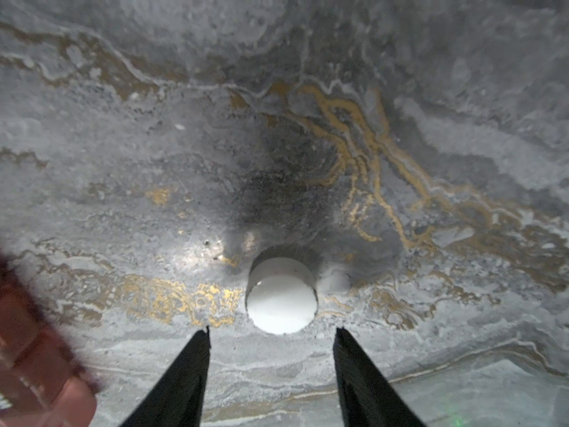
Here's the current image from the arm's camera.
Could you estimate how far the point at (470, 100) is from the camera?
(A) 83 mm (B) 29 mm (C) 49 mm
(A)
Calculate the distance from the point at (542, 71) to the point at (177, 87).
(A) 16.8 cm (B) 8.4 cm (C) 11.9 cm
(C)
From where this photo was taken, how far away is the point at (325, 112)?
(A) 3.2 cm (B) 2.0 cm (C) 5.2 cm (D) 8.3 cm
(D)
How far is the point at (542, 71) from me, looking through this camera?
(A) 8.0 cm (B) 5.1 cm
(A)
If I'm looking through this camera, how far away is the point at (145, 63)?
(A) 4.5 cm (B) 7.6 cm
(B)
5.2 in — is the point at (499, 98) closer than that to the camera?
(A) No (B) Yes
(B)
